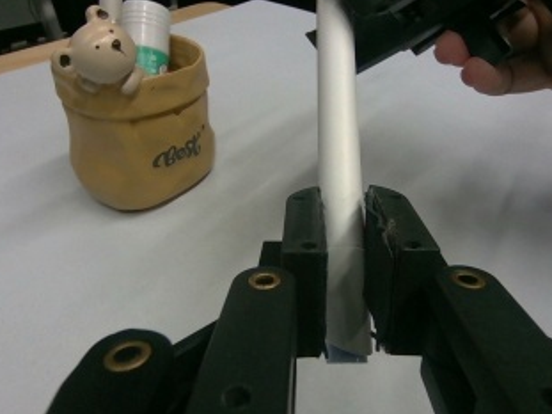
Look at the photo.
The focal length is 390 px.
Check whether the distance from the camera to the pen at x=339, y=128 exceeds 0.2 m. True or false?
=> false
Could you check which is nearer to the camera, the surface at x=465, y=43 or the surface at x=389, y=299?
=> surface at x=389, y=299
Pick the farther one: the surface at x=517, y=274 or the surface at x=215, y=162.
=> surface at x=215, y=162
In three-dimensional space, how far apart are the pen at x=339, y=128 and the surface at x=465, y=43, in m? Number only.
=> 0.113
